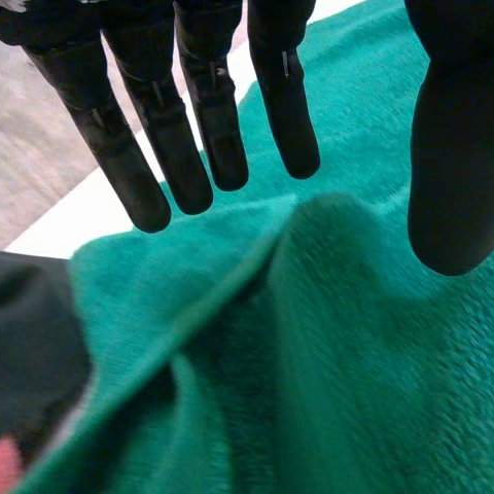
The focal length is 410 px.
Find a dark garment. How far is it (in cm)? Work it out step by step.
Position in the image: (15, 355)
Opposite edges: (16, 255), (16, 436)
Size in the image = 436 - 255 = 181 px
Actual size: about 8.4 cm
Distance = focal length * actual size / size in the image = 410 * 8.4 / 181 = 19.0 cm
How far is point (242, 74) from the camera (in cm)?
57.4
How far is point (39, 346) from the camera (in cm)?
19.1
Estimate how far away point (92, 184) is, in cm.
54.4
